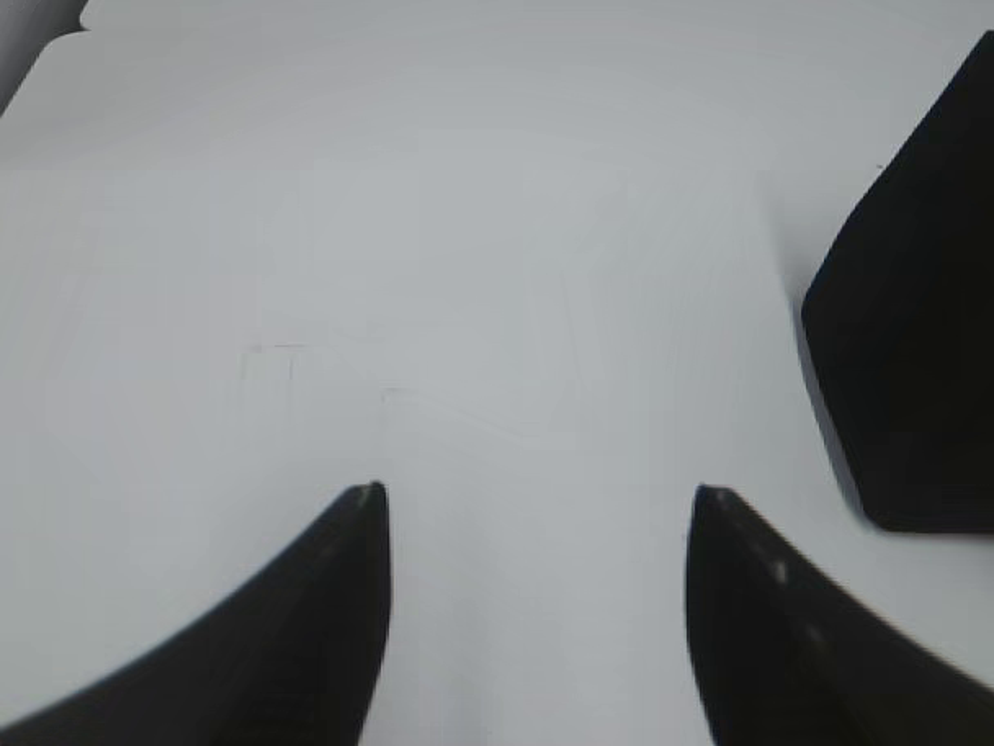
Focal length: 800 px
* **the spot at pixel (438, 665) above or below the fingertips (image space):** below
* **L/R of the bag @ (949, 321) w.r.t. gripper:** right
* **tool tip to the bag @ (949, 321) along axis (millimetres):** 162
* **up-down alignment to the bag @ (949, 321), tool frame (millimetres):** down: 22
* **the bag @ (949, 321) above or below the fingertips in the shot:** above
